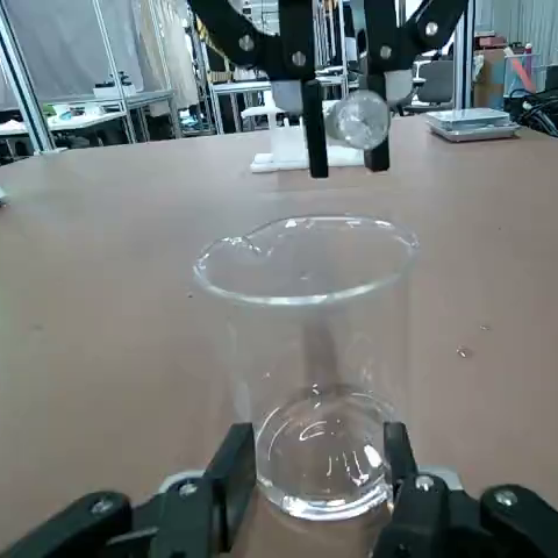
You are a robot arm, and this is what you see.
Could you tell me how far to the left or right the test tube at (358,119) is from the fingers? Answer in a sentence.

The side offset from the fingertips to the test tube at (358,119) works out to 1.4 centimetres to the right.

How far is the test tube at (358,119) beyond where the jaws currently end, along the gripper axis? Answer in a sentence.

The approach-axis offset between the TCP and the test tube at (358,119) is 10.1 centimetres.

